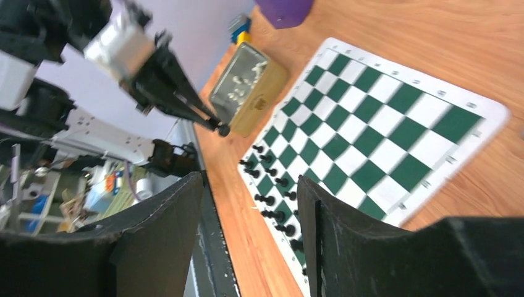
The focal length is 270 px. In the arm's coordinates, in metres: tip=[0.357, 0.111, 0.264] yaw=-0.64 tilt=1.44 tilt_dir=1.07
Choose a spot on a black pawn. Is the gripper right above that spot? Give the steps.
Black pawn: at (253, 172)
Where the gripper would land: (407, 236)
Offset right in the picture ≈ -0.256 m
Offset up in the picture ≈ 0.157 m
Picture right, in the arm's axes = (cos(yaw), sin(yaw)) = (cos(-0.64), sin(-0.64)) = (0.802, -0.597)
Picture up, in the arm's axes = (-sin(yaw), cos(yaw)) = (0.597, 0.802)
Move = offset right × picture right + offset up × picture up = -0.256 × (0.802, -0.597) + 0.157 × (0.597, 0.802) = (-0.112, 0.279) m
Target = tip + move = (0.357, 0.111) + (-0.112, 0.279) = (0.245, 0.390) m
Length of the move = √((-0.112)² + 0.279²) = 0.301 m
Lined up (within 0.02 m)? 0.301 ≥ 0.02, so no
